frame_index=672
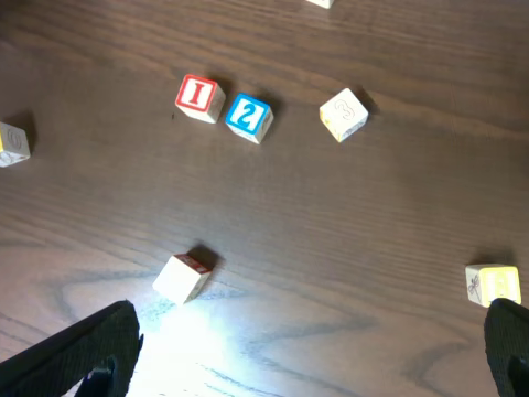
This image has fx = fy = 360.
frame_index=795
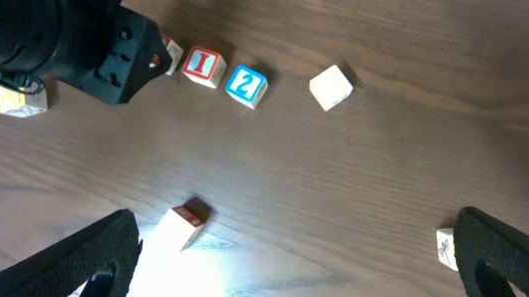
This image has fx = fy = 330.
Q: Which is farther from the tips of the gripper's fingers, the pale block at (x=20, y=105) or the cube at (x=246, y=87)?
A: the pale block
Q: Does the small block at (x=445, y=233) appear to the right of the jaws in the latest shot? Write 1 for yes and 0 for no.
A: 1
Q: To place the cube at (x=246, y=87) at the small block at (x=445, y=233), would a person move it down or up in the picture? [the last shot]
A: down
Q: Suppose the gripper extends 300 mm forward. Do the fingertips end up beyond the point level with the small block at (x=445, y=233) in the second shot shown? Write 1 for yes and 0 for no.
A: 1
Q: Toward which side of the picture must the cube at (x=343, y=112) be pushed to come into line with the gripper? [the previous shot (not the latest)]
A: left
